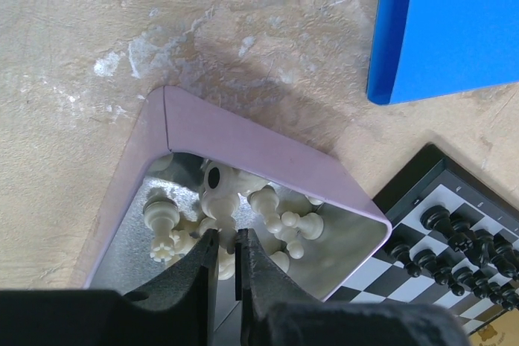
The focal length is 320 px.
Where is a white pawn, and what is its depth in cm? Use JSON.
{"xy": [309, 223], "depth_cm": 18.3}
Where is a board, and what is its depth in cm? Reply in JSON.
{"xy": [432, 182], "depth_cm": 18.3}
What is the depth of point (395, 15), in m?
0.124
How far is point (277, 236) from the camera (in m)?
0.191
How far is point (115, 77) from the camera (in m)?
0.124
